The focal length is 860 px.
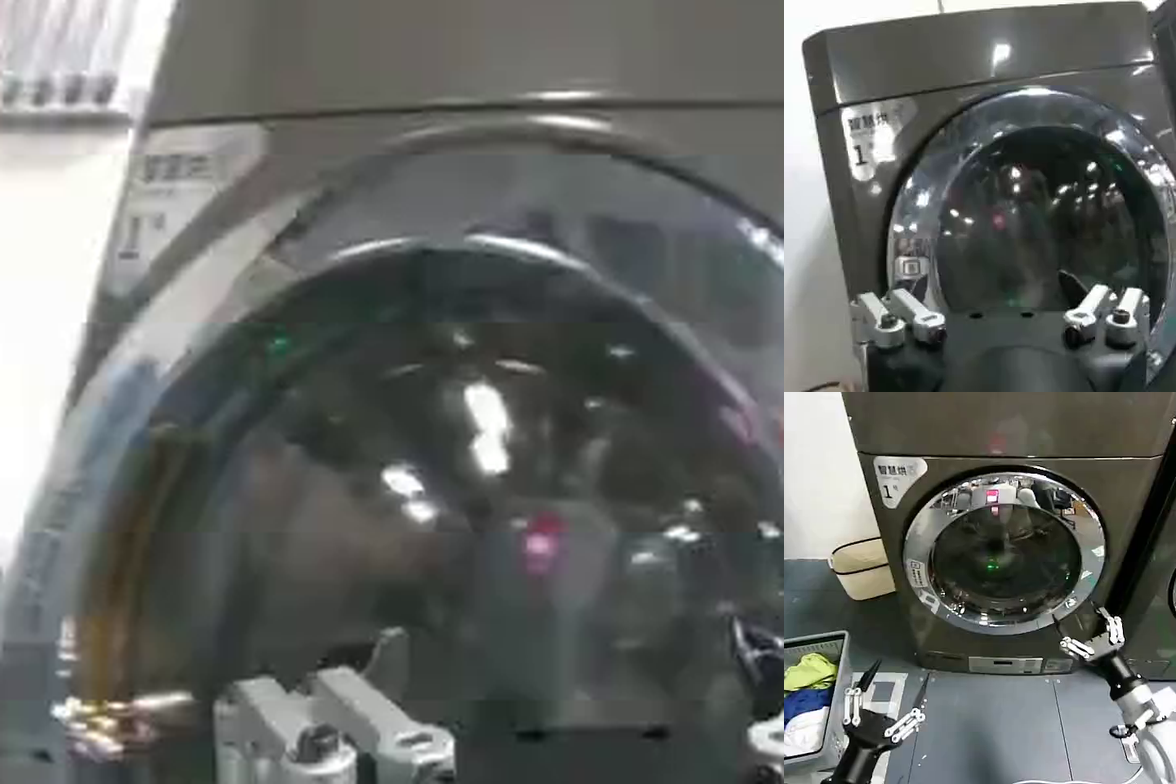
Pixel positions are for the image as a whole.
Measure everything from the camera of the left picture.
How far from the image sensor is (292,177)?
1.855 feet

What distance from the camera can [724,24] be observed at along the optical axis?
439 mm

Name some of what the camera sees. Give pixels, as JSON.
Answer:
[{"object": "dryer door", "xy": [528, 523]}]

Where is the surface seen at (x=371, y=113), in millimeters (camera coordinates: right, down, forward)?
(-10, -171, 547)

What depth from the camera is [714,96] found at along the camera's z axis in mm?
430

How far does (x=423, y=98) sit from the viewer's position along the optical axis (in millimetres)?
538

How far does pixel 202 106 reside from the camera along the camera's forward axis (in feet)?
2.04

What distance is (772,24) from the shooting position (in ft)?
1.39

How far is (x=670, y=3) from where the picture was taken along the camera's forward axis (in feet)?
1.52

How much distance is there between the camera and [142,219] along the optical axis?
619 mm
